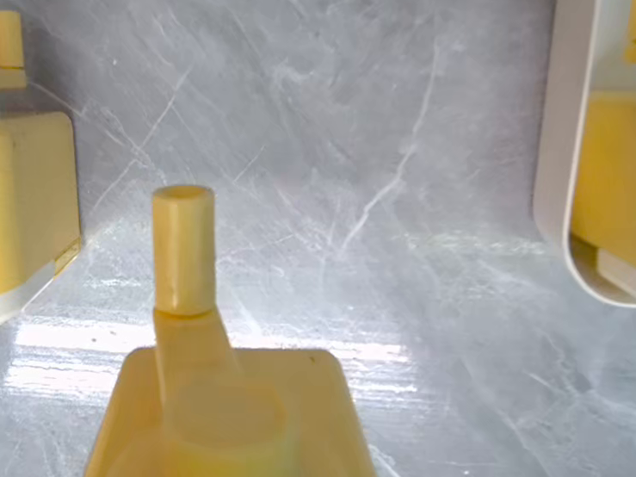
lens-to-surface at (87, 130) distance: 0.234 meters
the surface at (523, 267) range from camera: 0.265 meters
d(the surface at (373, 201), the surface at (247, 86)): 0.070 meters
the surface at (422, 29) observed depth: 0.238 meters
the surface at (553, 139) z-depth: 0.234 meters
the surface at (285, 176) depth (from camera): 0.246 meters
